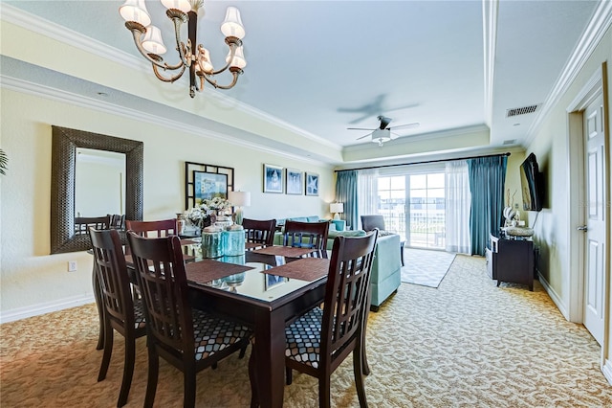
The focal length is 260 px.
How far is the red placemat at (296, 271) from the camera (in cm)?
153.9
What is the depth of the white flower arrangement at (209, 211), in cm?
205.7
